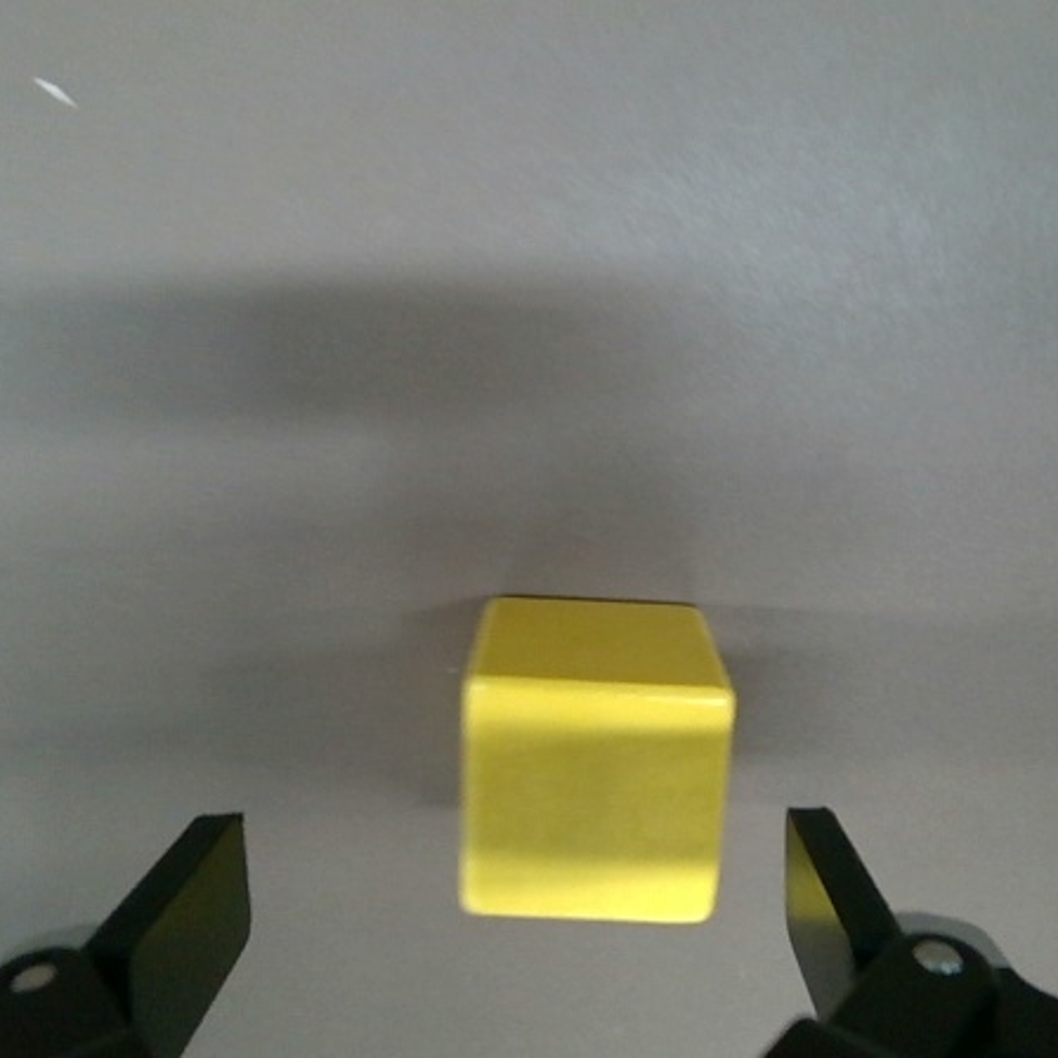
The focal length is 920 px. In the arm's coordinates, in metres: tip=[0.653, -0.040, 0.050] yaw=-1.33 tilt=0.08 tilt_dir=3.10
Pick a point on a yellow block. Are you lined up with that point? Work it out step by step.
Yellow block: at (598, 759)
Spot straight below the gripper: (519, 807)
Error right in the image ≈ 0.015 m
Error up in the image ≈ 0.010 m
Image right, in the arm's axes = (cos(yaw), sin(yaw)) = (cos(-1.33), sin(-1.33)) = (0.238, -0.971)
Image up, in the arm's axes = (-sin(yaw), cos(yaw)) = (0.971, 0.238)
Move = error right × image right + error up × image up = 0.015 × (0.238, -0.971) + 0.010 × (0.971, 0.238) = (0.013, -0.012) m
Goal = tip + move = (0.653, -0.040) + (0.013, -0.012) = (0.666, -0.052) m
Length of the move = √(0.013² + (-0.012)²) = 0.018 m
Lined up (within 0.02 m)? 0.018 < 0.02, so yes
